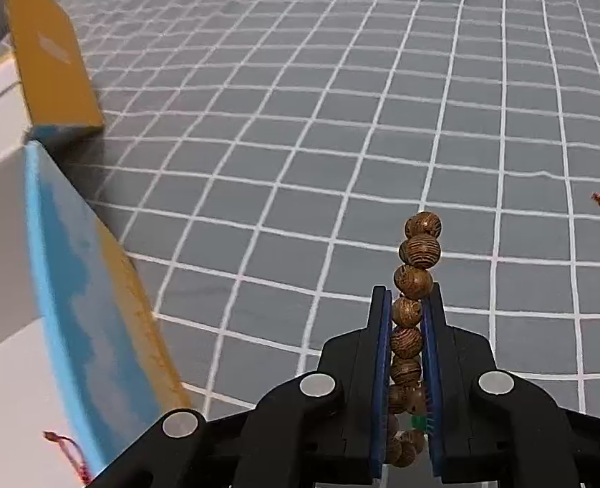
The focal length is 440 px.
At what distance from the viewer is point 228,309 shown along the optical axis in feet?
0.85

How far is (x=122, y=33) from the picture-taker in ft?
1.69

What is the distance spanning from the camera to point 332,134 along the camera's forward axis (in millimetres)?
329

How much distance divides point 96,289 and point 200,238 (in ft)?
0.35

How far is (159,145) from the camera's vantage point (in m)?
0.36

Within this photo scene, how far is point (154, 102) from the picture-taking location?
1.311 feet

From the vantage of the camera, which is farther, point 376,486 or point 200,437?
point 376,486

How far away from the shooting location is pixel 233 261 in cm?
27.8

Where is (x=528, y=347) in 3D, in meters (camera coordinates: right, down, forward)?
(0.119, 0.059, 0.210)

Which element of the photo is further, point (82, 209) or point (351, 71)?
point (351, 71)

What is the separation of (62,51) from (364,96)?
0.26 m

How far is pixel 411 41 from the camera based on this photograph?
392 mm

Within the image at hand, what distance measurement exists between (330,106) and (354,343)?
0.29 meters

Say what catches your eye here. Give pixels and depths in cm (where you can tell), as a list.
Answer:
- wooden bead bracelet [417,257]
- bed [478,28]: 39.2 cm

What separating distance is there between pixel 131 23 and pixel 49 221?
47.6cm

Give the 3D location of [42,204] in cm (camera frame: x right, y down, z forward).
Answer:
(-11.6, -1.3, 17.0)

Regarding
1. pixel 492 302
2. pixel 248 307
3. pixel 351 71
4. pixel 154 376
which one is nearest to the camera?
pixel 154 376

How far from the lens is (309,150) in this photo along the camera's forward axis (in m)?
0.32
